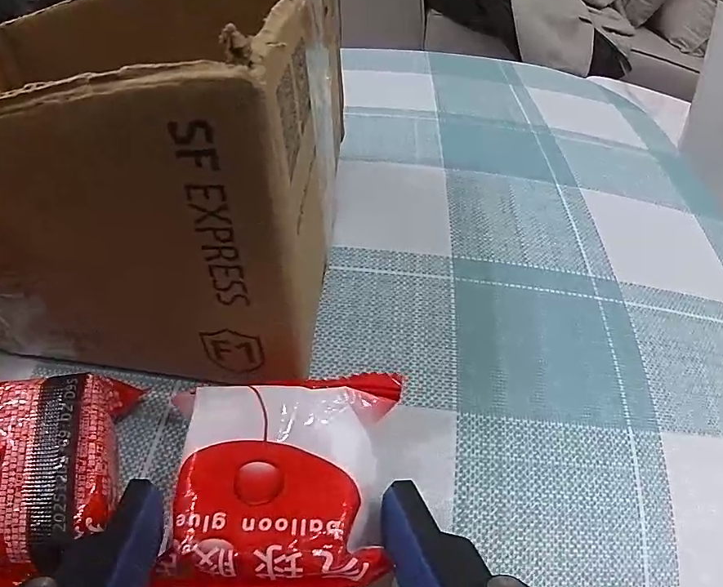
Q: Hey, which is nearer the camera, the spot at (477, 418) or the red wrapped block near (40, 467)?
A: The red wrapped block near (40, 467)
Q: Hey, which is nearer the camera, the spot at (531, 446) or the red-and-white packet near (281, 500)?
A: The red-and-white packet near (281, 500)
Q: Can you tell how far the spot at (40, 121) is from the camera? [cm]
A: 7.8 cm
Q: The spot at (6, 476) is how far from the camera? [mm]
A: 89 mm
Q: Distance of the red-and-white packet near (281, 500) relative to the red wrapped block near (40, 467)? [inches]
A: 2.3 in
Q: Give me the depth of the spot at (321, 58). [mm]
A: 146 mm
